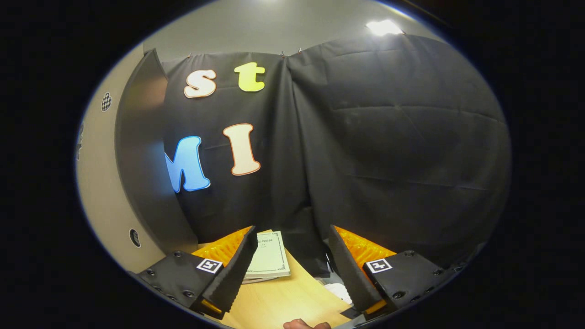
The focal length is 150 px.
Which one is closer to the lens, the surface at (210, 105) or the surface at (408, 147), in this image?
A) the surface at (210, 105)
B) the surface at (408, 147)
B

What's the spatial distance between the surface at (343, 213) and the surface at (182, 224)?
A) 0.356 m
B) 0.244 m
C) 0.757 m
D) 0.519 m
C

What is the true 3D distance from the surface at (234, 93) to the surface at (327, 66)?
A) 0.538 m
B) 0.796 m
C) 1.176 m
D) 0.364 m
A

